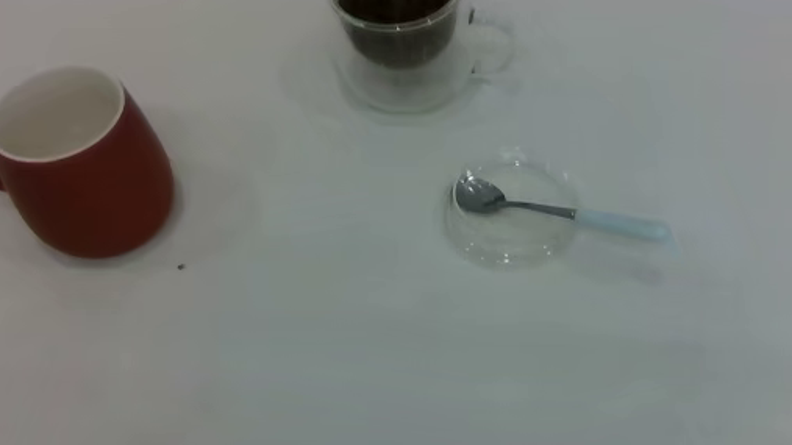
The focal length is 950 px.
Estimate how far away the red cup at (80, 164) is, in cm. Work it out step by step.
Physical size ≈ 8.8 cm
Edge pixels: (16, 204), (148, 123)
Size in the image = sqrt((148 - 16)^2 + (204 - 123)^2) = 155 px
Distance = focal length * physical size / size in the image = 950 * 8.8 / 155 = 53.9 cm
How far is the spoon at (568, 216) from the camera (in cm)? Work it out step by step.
Physical size ≈ 13.6 cm
Edge pixels: (454, 188), (663, 241)
Size in the image = sqrt((663 - 454)^2 + (241 - 188)^2) = 216 px
Distance = focal length * physical size / size in the image = 950 * 13.6 / 216 = 59.8 cm
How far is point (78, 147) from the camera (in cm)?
52.6
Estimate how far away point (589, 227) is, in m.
0.590
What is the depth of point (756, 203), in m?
0.594
